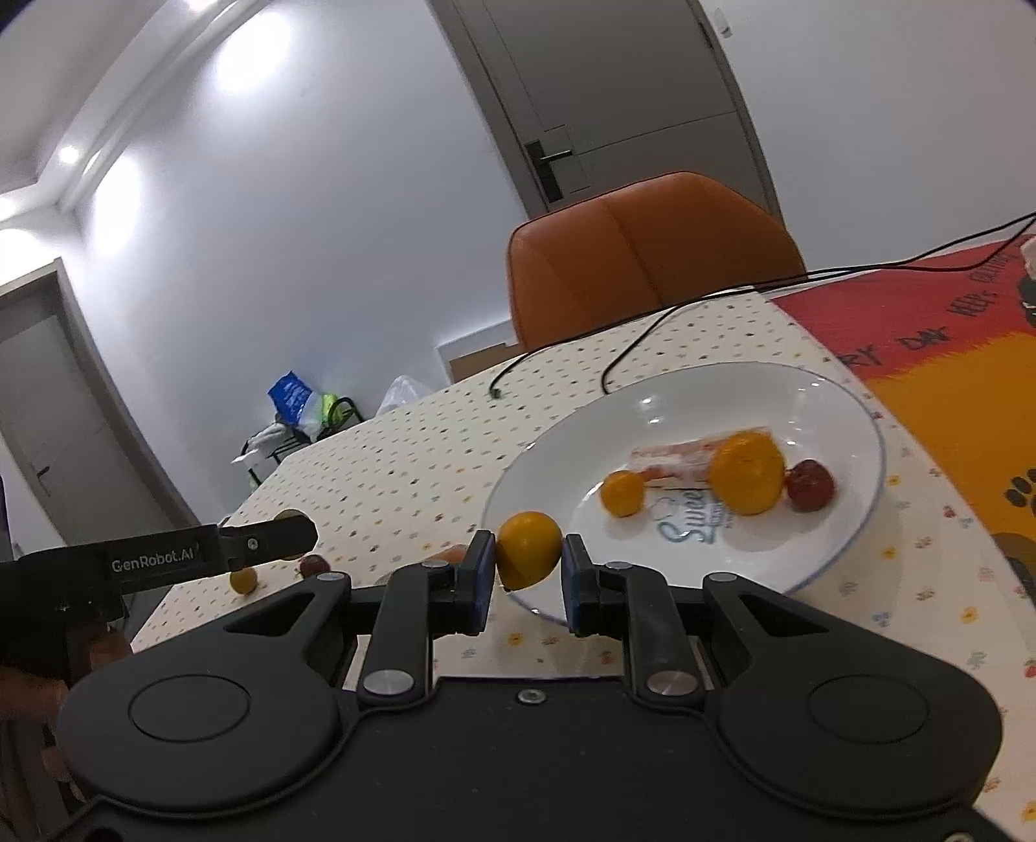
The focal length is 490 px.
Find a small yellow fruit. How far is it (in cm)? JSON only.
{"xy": [622, 494], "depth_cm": 25.7}
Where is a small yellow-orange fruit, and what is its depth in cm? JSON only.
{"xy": [528, 549], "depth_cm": 12.7}
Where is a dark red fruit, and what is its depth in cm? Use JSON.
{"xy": [810, 486], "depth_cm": 19.6}
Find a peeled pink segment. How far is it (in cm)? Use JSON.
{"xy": [674, 457], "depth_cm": 26.1}
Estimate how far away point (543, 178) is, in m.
1.538
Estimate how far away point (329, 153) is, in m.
1.537
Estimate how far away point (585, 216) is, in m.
0.705
